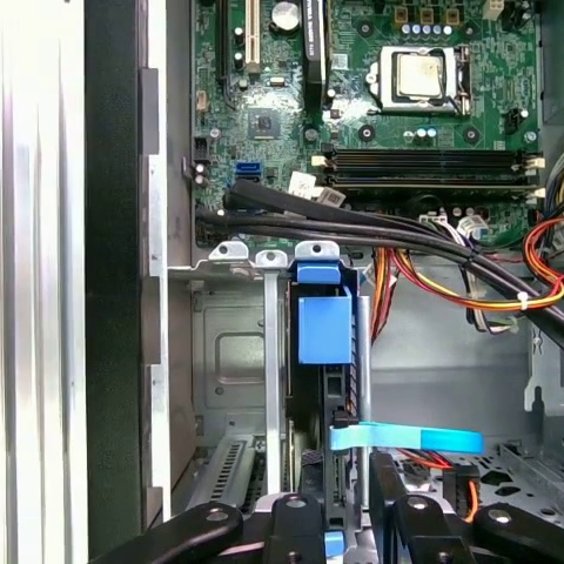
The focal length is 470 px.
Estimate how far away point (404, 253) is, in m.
0.266
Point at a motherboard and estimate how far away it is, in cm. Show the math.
Pixel: (397, 105)
Edges: (193, 118), (537, 118)
Size in pixels = 537 - 193 = 344 px
True size ≈ 24.4 cm
Distance from the camera = focal length × true size / size in pixels = 470 × 24.4 / 344 = 33.3 cm
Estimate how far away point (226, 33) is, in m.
0.310
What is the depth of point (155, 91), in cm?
16.8
